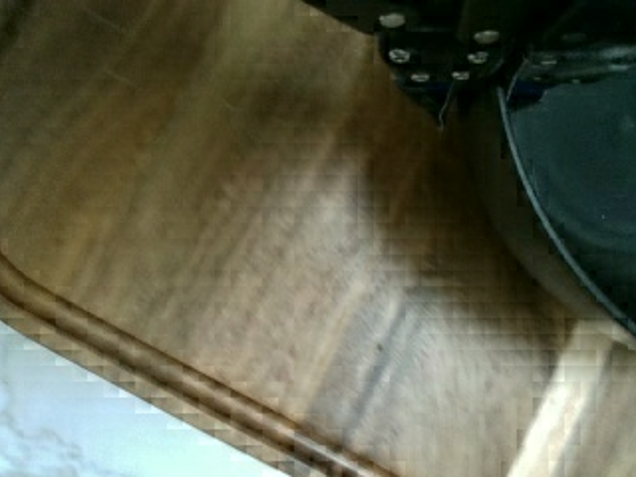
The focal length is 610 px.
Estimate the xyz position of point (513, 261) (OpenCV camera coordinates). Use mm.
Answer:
(70, 8, 218)

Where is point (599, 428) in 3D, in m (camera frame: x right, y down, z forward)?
(0.100, 0.068, 0.216)

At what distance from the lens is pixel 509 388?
0.215m

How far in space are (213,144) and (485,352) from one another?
0.119 metres

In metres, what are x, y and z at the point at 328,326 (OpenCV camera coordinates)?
(0.004, 0.030, 0.210)

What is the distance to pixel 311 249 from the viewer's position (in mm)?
212

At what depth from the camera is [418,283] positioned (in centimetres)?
21.5

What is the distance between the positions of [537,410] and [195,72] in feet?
0.549

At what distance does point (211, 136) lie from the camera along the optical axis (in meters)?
0.210

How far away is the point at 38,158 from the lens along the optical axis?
0.203 meters

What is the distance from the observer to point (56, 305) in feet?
0.658

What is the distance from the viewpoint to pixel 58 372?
214 mm

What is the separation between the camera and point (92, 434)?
8.40 inches

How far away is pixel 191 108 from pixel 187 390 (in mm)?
94

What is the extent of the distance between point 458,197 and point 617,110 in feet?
0.222

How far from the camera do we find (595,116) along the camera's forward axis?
22.0cm

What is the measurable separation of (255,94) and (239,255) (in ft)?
0.184

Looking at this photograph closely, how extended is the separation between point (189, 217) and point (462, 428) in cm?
11.8
